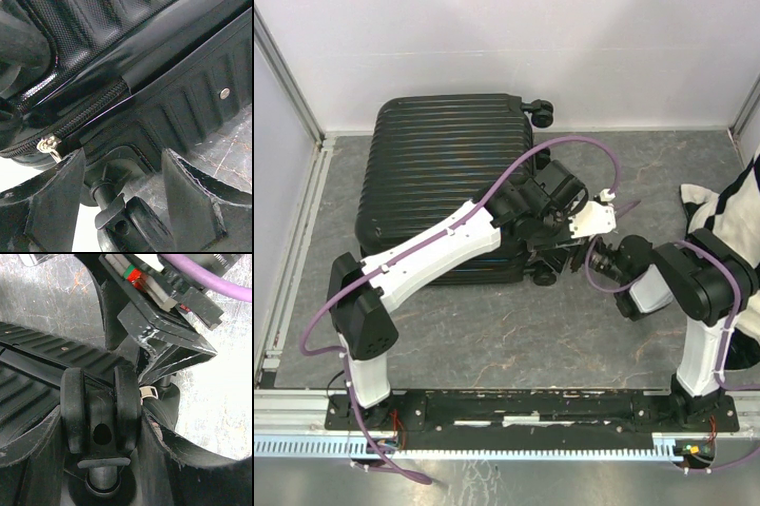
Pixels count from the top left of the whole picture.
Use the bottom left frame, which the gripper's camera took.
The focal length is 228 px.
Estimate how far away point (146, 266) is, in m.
0.115
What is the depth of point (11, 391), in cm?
19.2
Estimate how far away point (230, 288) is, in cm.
11.8
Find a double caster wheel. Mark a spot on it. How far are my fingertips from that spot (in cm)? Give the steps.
Where the fingertips would meet: at (102, 409), depth ≈ 14.9 cm
Double caster wheel: at (126, 404), depth ≈ 12.1 cm
Ahead = object depth − fingertip depth = 12.1 − 14.9 = -2.8 cm
Right of the fingertips ≈ 1.3 cm
Down from the fingertips ≈ -0.6 cm
Straight-line distance = √(ahead² + right² + down²) = √((-2.8)² + 1.3² + (-0.6)²) = 3.1 cm
